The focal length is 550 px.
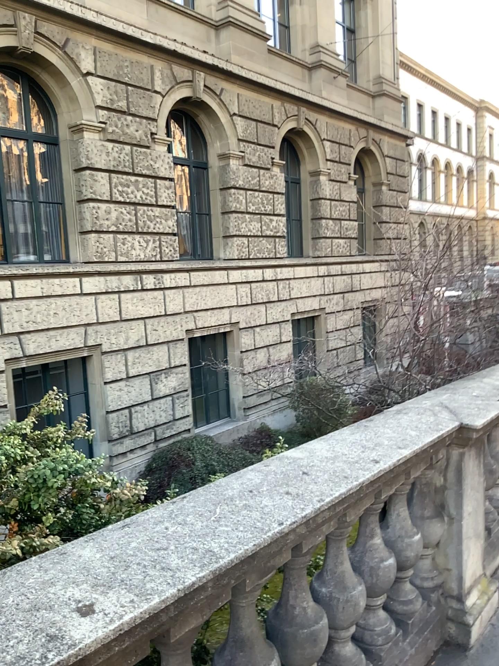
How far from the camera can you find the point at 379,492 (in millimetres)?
2090

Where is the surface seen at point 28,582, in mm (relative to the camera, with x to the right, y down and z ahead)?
(-417, 487, 1042)

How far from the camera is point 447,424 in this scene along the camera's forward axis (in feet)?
6.85

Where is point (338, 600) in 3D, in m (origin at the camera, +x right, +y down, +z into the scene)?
(0.31, 0.94, 1.88)

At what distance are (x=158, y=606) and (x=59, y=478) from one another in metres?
1.04

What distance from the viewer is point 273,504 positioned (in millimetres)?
1423

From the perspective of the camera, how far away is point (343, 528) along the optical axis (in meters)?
1.88

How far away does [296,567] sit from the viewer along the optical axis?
5.52 ft

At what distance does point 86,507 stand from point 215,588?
0.90 metres

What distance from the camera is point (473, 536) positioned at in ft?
8.33

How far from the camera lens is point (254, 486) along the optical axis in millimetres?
1537

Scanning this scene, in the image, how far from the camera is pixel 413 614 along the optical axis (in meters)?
2.31

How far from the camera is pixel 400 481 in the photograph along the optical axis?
86.7 inches

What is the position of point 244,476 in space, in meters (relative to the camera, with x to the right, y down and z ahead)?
(-0.01, 0.44, 1.61)

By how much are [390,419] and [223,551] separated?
4.35 feet
